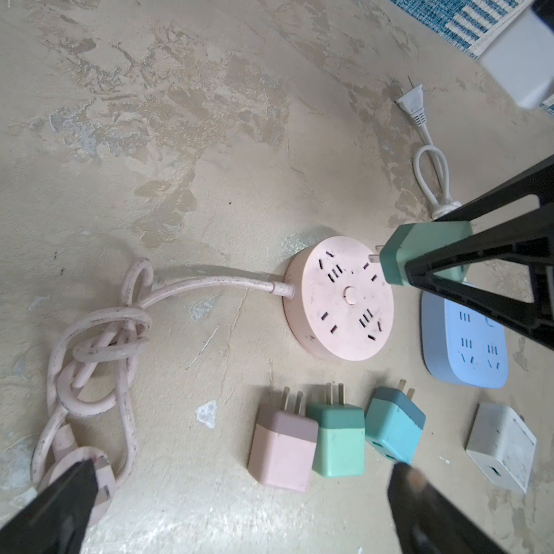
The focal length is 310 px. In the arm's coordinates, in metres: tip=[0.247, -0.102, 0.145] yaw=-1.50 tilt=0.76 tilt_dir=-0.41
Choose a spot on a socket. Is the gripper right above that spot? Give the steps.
Socket: pixel (338, 299)
Going straight down, the gripper lands at: (161, 383)
Error right in the image: about 0.138 m
Error up in the image: about 0.056 m
Image right, in the arm's axes = (cos(yaw), sin(yaw)) = (cos(-1.50), sin(-1.50)) = (0.071, -0.997)
Image up, in the arm's axes = (-sin(yaw), cos(yaw)) = (0.997, 0.071)
Move = error right * image right + error up * image up = 0.138 * (0.071, -0.997) + 0.056 * (0.997, 0.071) = (0.066, -0.134) m
New position = tip + move = (0.247, -0.102) + (0.066, -0.134) = (0.313, -0.236) m
Distance to move = sqrt(0.066^2 + (-0.134)^2) = 0.149 m
Lined up (within 0.02 m)? 0.149 >= 0.02, so no
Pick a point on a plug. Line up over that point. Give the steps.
Plug: pixel (421, 248)
Going straight down, the gripper lands at: (161, 383)
Error right in the image: about 0.141 m
Error up in the image: about 0.080 m
Image right, in the arm's axes = (cos(yaw), sin(yaw)) = (cos(-1.50), sin(-1.50)) = (0.071, -0.997)
Image up, in the arm's axes = (-sin(yaw), cos(yaw)) = (0.997, 0.071)
Move = error right * image right + error up * image up = 0.141 * (0.071, -0.997) + 0.080 * (0.997, 0.071) = (0.090, -0.135) m
New position = tip + move = (0.247, -0.102) + (0.090, -0.135) = (0.337, -0.237) m
Distance to move = sqrt(0.090^2 + (-0.135)^2) = 0.162 m
Lined up before moving (within 0.02 m)? 0.162 >= 0.02, so no
